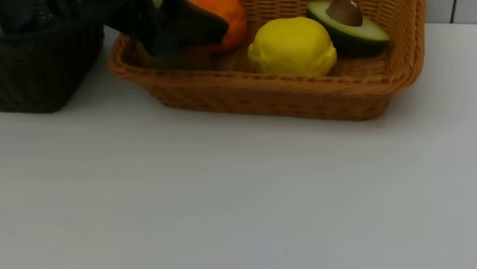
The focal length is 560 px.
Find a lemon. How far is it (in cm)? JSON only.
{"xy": [295, 46], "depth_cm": 53.0}
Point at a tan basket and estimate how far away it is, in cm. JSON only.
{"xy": [357, 91], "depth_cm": 48.7}
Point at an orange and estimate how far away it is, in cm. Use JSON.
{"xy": [222, 2], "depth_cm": 58.5}
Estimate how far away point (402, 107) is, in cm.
56.4
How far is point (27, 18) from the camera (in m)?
0.516
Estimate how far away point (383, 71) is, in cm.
59.3
